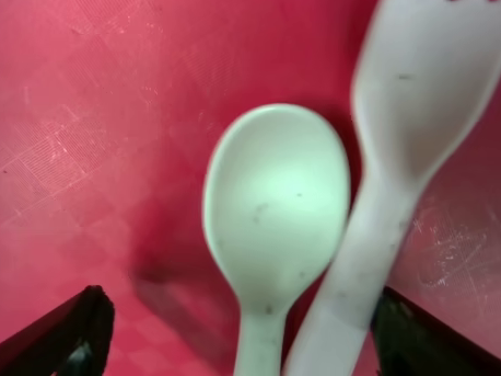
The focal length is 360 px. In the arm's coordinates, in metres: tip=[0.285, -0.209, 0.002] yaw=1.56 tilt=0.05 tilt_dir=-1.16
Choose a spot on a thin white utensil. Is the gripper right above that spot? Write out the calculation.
Thin white utensil: at (277, 195)
Where the gripper would land: (238, 305)
Error right in the image ≈ 0.009 m
Error up in the image ≈ 0.033 m
Image right, in the arm's axes = (cos(yaw), sin(yaw)) = (cos(1.56), sin(1.56)) = (0.011, 1.000)
Image up, in the arm's axes = (-sin(yaw), cos(yaw)) = (-1.000, 0.011)
Move = error right * image right + error up * image up = 0.009 * (0.011, 1.000) + 0.033 * (-1.000, 0.011) = (-0.033, 0.009) m
New position = tip + move = (0.285, -0.209) + (-0.033, 0.009) = (0.252, -0.200) m
Distance to move = sqrt((-0.033)^2 + 0.009^2) = 0.034 m
Lined up (within 0.02 m)? 0.034 >= 0.02, so no
